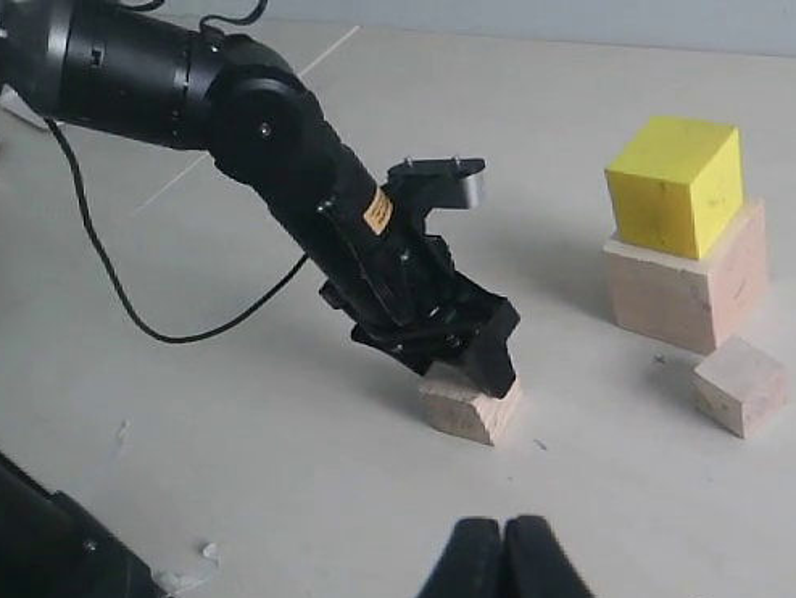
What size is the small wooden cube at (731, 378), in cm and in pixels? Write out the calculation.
True span ≈ 5.4 cm
Edge pixels: (709, 354), (769, 418)
Span in pixels = √((769 − 709)² + (418 − 354)²) = 88 px
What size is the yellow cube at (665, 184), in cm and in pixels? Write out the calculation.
True span ≈ 9.1 cm
Edge pixels: (607, 178), (743, 194)
Span in pixels = √((743 − 607)² + (194 − 178)²) = 137 px
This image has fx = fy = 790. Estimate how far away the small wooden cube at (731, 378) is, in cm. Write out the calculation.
Depth = focal length × true span ÷ span in pixels = 790 × 5.4 ÷ 88 = 48.5 cm
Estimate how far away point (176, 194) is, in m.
0.950
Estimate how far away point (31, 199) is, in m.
1.054
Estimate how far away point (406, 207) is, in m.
0.470
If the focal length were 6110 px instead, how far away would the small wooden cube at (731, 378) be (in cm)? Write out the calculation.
Depth = focal length × true span ÷ span in pixels = 6110 × 5.4 ÷ 88 = 374.9 cm
